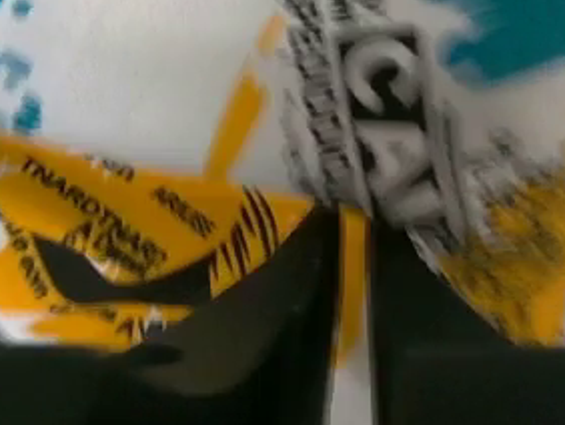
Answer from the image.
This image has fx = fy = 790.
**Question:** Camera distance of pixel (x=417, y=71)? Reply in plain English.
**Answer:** Seen from the camera, pixel (x=417, y=71) lies at a depth of 0.126 metres.

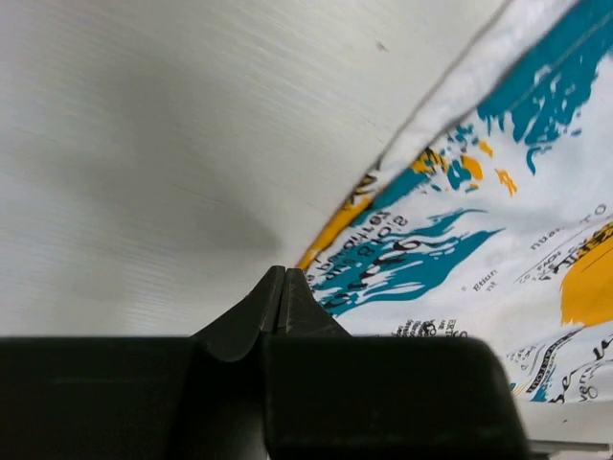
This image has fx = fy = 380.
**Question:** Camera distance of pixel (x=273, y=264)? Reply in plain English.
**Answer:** Seen from the camera, pixel (x=273, y=264) lies at a depth of 0.173 metres.

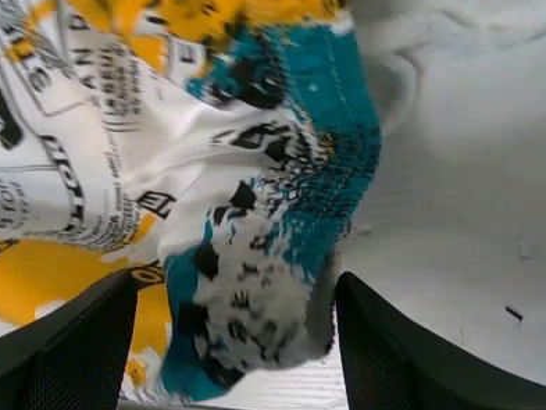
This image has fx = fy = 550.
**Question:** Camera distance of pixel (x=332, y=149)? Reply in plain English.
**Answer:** Seen from the camera, pixel (x=332, y=149) lies at a depth of 0.150 metres.

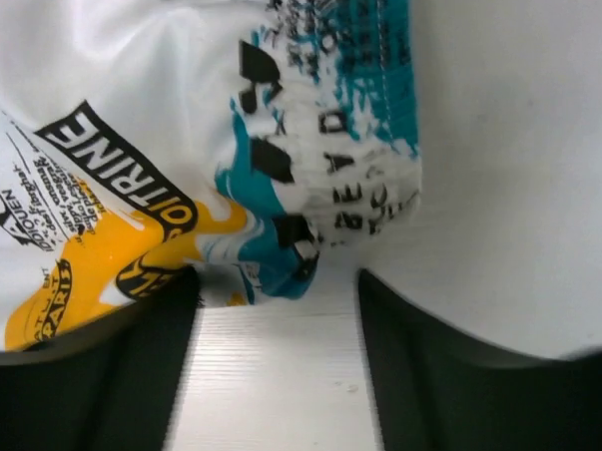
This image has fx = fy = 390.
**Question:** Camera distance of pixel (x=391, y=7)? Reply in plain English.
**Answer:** Seen from the camera, pixel (x=391, y=7) lies at a depth of 0.083 metres.

